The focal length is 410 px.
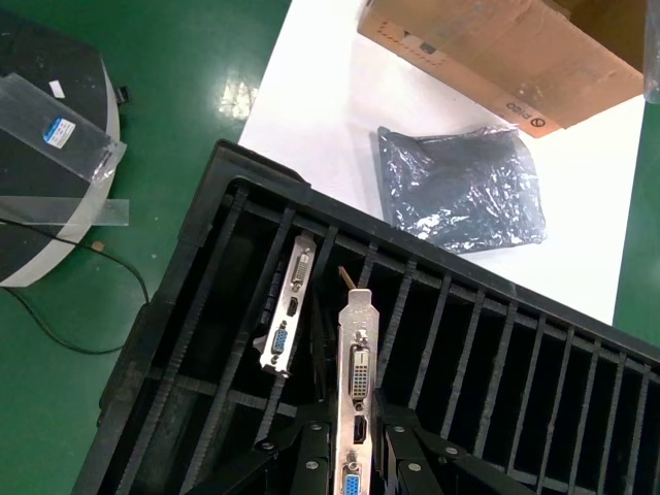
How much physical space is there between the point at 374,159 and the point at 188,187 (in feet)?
2.432

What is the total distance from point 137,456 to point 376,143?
0.416m

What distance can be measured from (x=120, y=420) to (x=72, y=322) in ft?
3.043

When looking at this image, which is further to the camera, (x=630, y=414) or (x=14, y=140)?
(x=14, y=140)

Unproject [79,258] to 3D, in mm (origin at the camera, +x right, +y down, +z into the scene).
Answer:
(-651, 21, 1034)

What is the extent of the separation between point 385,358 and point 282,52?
377mm

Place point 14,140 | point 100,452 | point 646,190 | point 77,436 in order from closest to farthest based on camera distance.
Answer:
point 100,452
point 14,140
point 77,436
point 646,190

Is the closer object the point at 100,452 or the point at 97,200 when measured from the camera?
the point at 100,452

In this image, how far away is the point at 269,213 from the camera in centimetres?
32.3

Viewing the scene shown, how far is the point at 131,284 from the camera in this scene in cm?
107.0

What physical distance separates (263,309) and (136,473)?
0.141 m

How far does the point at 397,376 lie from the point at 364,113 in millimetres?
324

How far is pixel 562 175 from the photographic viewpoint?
603 mm

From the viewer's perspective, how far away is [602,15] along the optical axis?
1.845ft

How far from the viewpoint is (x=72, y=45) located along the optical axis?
0.819 m

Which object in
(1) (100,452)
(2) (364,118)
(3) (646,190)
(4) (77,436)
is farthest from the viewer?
(3) (646,190)

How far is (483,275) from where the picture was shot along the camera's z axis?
36.0cm

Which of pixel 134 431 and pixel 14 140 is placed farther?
pixel 14 140

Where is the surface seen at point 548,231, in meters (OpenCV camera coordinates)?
(0.314, -0.027, 0.584)

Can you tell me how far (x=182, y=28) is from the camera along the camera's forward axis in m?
1.131

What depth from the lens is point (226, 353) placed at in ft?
1.108

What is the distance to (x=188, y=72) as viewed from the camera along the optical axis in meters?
1.127

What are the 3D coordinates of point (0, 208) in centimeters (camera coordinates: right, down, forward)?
(-61.3, -7.7, 73.9)
